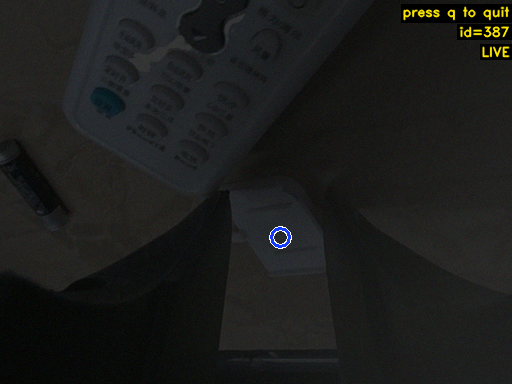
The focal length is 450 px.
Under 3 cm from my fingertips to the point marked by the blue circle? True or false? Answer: true
